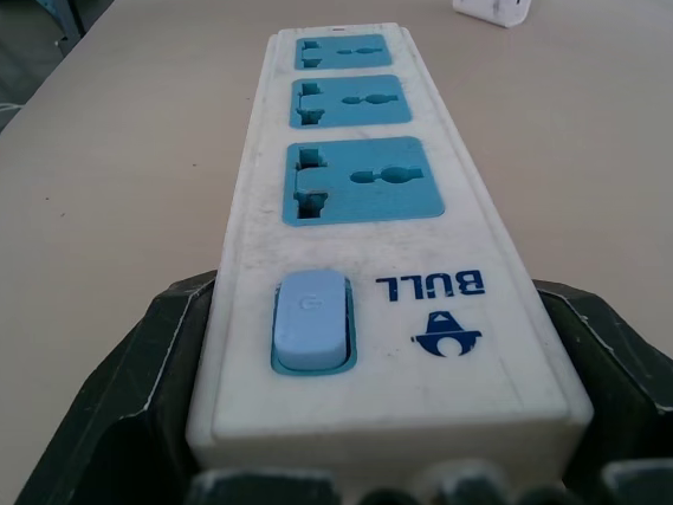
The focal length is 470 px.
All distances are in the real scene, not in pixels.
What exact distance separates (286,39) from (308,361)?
0.15 meters

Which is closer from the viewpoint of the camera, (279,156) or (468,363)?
(468,363)

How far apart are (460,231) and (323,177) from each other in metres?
0.03

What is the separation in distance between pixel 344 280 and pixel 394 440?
0.98 inches

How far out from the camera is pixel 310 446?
63mm

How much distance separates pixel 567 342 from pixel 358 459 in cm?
3.7

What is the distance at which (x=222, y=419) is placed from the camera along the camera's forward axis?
6.2cm

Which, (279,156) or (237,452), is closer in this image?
(237,452)

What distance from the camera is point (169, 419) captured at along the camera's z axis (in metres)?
0.06

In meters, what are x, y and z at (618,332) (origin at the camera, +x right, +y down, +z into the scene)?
(0.041, 0.012, 0.068)

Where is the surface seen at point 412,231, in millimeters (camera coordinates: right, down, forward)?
(14, -4, 90)

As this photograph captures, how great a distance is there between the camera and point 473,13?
0.30m

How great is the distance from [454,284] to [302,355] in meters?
0.03

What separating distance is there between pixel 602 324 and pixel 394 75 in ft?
0.34

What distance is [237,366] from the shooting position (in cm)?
6.8

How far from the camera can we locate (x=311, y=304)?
0.235 ft

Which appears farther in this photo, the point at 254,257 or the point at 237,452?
the point at 254,257

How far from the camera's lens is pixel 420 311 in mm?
75

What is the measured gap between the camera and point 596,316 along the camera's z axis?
0.235ft

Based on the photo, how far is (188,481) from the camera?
6.2 cm

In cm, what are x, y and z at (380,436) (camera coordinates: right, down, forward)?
(0.6, 2.5, 6.3)

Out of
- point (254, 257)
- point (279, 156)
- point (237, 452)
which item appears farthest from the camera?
point (279, 156)

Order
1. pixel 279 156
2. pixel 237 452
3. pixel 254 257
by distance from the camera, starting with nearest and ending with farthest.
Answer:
pixel 237 452
pixel 254 257
pixel 279 156
